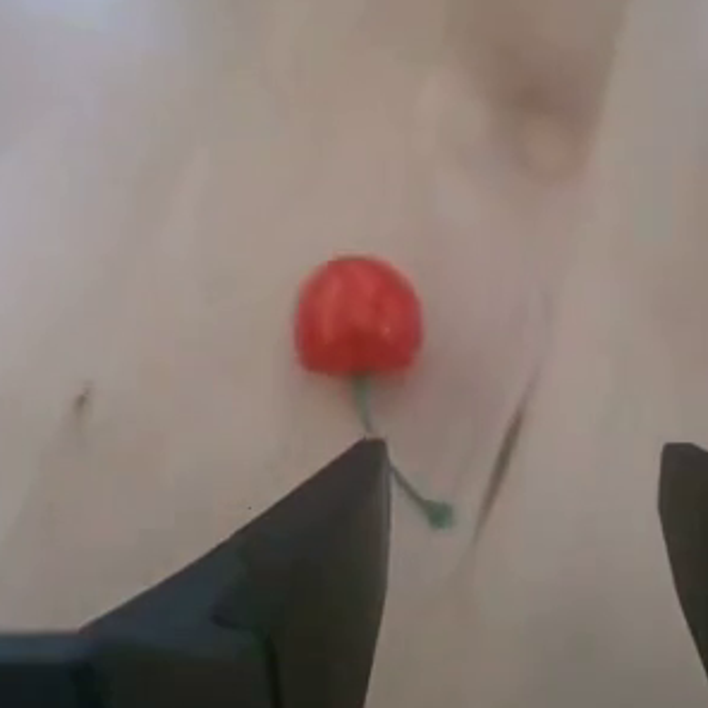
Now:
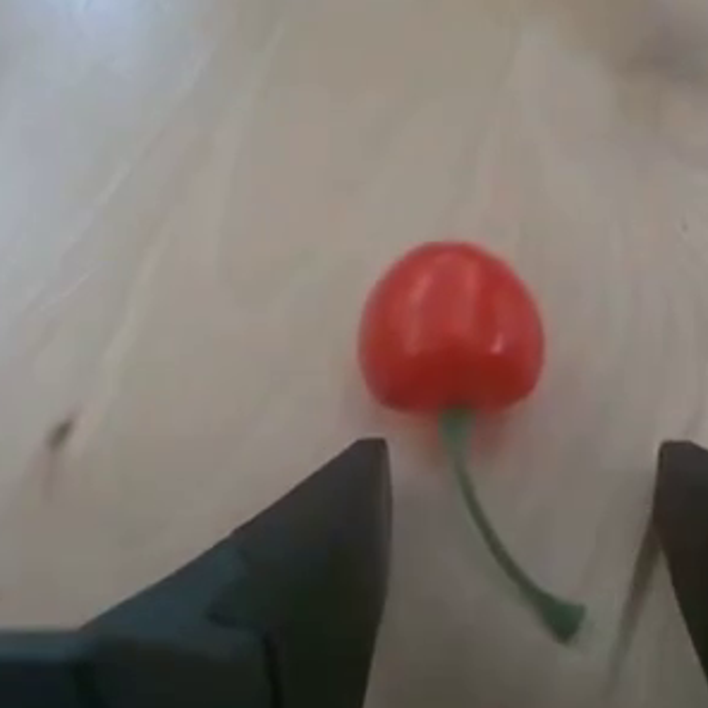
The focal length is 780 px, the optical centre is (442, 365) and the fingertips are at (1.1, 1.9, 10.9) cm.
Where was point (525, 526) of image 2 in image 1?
[413, 450]
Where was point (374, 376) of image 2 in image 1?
[303, 354]
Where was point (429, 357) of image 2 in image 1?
[339, 342]
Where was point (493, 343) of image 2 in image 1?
[385, 330]
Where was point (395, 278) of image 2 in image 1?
[316, 283]
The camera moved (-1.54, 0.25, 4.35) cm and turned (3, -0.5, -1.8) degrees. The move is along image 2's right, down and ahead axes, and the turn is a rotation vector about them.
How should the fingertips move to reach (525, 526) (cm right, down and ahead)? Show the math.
Same point in image 1: (413, 450)
Lens distortion: small
With the camera's turn undone = (413, 450) rotated by (-3, 0.5, 1.8) degrees = (416, 491)
Disparity in x = 416 − 525 = -109 px
Pixels from centre = 416 − 442 = -26 px
Depth = (focal length × move right − pixels from centre × move ahead) / disparity = (780 × (-1.54) − (-26) × 4.35) / (-109) = (-1201.2 − (-113.1)) / (-109) = -1088.1 / (-109) = 10.0 cm
Right of the camera = (x − centre x) × depth / focal length = (525 − 442) × 10.0 / 780 = 1.1 cm
Down from the camera = (y − centre y) × depth / focal length = (526 − 365) × 10.0 / 780 = 2.1 cm
From the fingertips = (right, down, depth) − fingertips = (1.1, 2.1, 10.0) − (1.1, 1.9, 10.9) = (0.0, 0.2, -0.9) cm
Would closing now pinch that exact spot? yes
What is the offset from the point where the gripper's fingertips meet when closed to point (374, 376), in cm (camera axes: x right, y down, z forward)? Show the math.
Same point in image 1: (303, 354)
Lens distortion: small
With the camera's turn undone = (303, 354) rotated by (-3, 0.5, 1.8) degrees = (310, 391)
Disparity in x = 310 − 374 = -64 px
Pixels from centre = 310 − 442 = -132 px
Depth = (focal length × move right − pixels from centre × move ahead) / disparity = (780 × (-1.54) − (-132) × 4.35) / (-64) = (-1201.2 − (-574.2)) / (-64) = -627 / (-64) = 9.8 cm
Right of the camera = (x − centre x) × depth / focal length = (374 − 442) × 9.8 / 780 = -0.9 cm
Down from the camera = (y − centre y) × depth / focal length = (376 − 365) × 9.8 / 780 = 0.1 cm
From the fingertips = (right, down, depth) − fingertips = (-0.9, 0.1, 9.8) − (1.1, 1.9, 10.9) = (-2.0, -1.8, -1.1) cm
Would closing now pinch that exact spot? no
